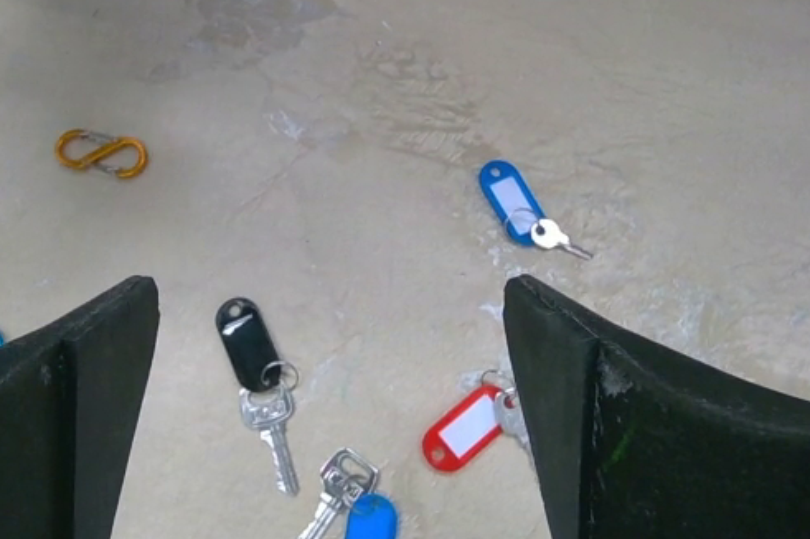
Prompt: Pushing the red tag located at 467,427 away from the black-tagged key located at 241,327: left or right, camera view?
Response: Right

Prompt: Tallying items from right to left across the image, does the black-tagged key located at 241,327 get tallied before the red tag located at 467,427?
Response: No

